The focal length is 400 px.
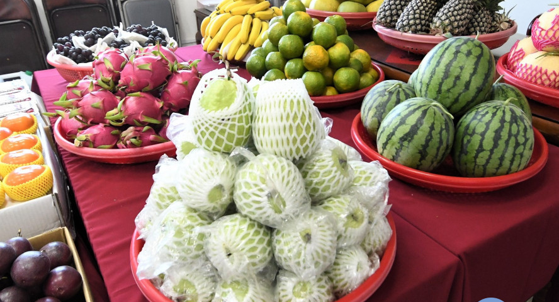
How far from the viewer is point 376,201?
64 centimetres

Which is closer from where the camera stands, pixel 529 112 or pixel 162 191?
pixel 162 191

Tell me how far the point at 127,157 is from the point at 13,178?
30cm

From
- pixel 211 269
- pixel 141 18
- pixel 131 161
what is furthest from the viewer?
pixel 141 18

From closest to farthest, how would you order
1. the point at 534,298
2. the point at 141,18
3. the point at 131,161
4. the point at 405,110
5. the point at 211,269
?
the point at 211,269 < the point at 405,110 < the point at 131,161 < the point at 534,298 < the point at 141,18

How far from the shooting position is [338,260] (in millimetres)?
589

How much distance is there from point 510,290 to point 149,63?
1.06 metres

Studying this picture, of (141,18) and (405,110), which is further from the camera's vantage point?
(141,18)

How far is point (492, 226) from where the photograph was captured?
2.51 feet

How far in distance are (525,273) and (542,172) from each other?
0.77 ft

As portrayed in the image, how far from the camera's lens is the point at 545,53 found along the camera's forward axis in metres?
1.09

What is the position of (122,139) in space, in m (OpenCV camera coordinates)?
(-0.41, -0.03, 1.04)

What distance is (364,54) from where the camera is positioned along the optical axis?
1300mm

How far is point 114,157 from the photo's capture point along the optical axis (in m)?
1.02

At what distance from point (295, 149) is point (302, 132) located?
0.10 feet

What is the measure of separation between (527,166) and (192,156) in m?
0.73

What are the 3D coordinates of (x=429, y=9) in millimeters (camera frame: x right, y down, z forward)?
(544, -513, 1436)

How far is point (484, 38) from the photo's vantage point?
1336 millimetres

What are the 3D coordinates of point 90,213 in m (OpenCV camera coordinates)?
(-0.42, 0.14, 0.89)

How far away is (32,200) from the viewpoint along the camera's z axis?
3.39 ft

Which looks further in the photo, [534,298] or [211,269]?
[534,298]

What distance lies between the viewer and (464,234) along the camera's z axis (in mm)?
750

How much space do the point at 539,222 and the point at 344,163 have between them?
0.49 m
